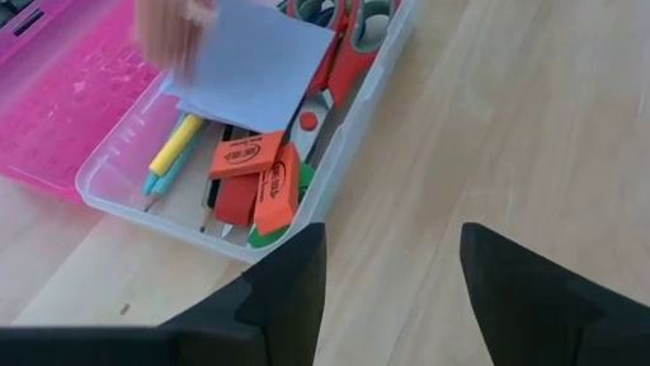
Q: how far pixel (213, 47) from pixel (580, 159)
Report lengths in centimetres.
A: Just about 21.0 cm.
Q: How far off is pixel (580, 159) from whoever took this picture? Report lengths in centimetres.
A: Looks like 19.7 cm.
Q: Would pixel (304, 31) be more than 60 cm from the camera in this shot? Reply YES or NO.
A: NO
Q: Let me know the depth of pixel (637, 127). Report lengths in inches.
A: Maybe 7.8 in.
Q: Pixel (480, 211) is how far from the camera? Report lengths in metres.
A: It's about 0.195 m away.
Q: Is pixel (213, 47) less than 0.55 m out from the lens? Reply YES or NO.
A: YES
